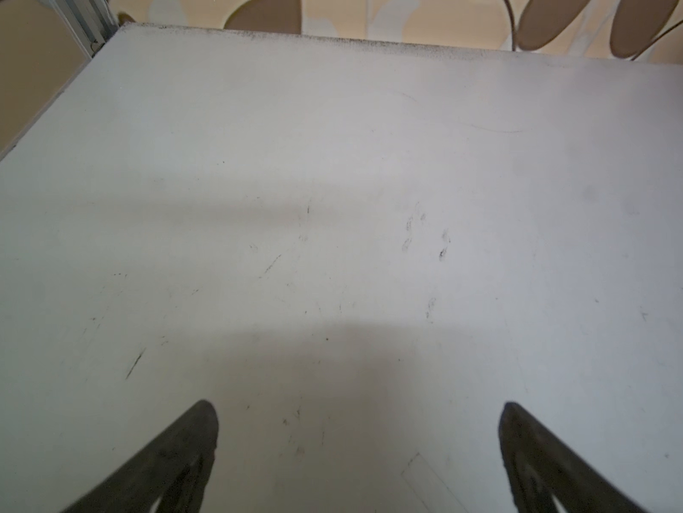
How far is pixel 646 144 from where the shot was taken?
0.249 meters

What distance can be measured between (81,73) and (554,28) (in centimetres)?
52.3

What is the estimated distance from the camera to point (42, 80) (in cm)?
30.0

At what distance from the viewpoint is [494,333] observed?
16.0cm

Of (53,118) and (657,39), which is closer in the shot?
(53,118)

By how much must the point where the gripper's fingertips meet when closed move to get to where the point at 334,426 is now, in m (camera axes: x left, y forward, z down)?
(0.009, 0.044, 0.026)

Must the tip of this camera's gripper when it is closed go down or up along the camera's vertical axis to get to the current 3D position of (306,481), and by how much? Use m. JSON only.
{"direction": "down", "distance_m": 0.043}

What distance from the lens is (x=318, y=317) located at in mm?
165

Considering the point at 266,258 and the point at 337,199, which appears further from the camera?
the point at 337,199

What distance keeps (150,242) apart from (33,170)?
0.379 feet

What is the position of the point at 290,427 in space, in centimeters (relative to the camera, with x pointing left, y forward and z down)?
(2.4, 13.9, 7.6)

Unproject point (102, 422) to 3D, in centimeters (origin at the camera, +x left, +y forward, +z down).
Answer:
(11.0, 14.1, 7.2)

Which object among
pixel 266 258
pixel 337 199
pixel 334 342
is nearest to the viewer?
pixel 334 342

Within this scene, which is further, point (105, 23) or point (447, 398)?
point (105, 23)

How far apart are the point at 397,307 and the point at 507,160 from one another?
163 millimetres

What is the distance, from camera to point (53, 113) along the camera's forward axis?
0.835 feet

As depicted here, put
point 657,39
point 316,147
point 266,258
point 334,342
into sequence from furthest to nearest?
1. point 657,39
2. point 316,147
3. point 266,258
4. point 334,342

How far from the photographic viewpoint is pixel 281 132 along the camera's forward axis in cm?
24.7

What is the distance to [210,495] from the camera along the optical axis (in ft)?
0.416

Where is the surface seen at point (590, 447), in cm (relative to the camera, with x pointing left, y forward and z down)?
(-12.2, 13.2, 8.7)

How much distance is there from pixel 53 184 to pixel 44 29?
0.659ft

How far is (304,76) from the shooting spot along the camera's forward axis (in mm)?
293

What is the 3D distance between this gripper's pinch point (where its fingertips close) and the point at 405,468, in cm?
5.9

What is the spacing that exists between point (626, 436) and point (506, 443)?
105mm

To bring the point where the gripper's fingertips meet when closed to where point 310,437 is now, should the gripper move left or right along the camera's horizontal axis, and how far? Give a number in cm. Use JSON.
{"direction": "left", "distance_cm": 1.9}

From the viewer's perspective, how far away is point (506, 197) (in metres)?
0.213

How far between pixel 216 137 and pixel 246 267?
0.125 metres
